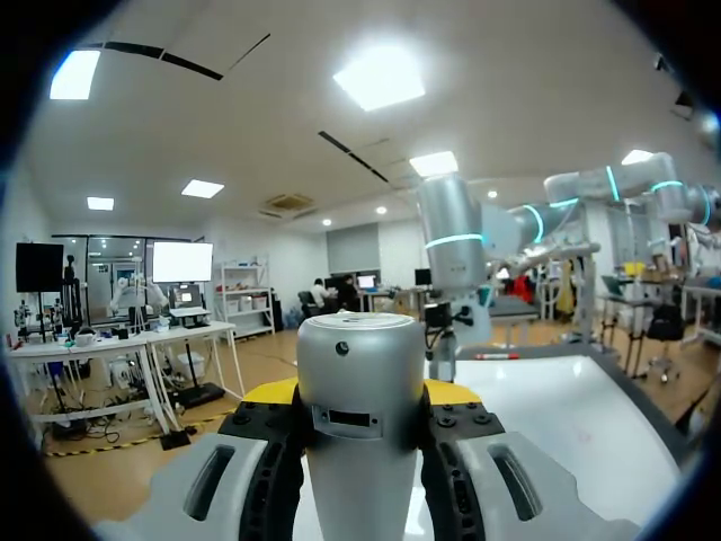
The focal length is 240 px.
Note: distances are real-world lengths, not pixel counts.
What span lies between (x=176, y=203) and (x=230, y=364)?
2957mm

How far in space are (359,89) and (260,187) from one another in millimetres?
2485

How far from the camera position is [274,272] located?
17.287 ft

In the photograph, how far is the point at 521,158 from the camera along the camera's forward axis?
262.9 cm

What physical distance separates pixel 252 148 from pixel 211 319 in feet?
11.486

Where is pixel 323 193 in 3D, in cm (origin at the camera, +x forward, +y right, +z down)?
(398.0, -74.3, -150.4)

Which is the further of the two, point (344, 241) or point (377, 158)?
point (344, 241)

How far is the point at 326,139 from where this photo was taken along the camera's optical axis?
7.632ft

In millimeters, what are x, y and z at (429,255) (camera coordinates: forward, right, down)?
(381, 105, -38)

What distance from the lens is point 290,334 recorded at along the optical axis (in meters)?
4.776

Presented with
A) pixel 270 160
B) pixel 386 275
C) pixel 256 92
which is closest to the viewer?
pixel 256 92

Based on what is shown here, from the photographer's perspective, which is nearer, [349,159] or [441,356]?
[441,356]

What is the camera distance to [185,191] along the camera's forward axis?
271.7cm

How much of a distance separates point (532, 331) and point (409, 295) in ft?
9.123

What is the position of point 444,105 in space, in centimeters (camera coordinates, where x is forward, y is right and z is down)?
(179.9, 76.9, -170.2)

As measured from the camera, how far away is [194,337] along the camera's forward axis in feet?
4.510

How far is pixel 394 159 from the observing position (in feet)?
9.714

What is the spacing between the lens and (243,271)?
4.768 metres

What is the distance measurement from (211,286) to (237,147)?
307.0 cm

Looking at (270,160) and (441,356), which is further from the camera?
(270,160)

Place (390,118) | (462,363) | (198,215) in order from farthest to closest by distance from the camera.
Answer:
1. (198,215)
2. (390,118)
3. (462,363)

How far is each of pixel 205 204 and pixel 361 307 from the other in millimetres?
4081

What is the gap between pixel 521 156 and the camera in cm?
256.3
